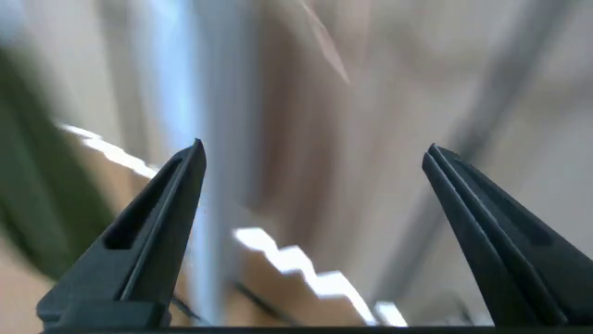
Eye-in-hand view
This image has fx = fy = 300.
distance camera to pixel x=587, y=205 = 56.1 cm
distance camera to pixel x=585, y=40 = 46.0 cm
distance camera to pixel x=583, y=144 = 52.0 cm
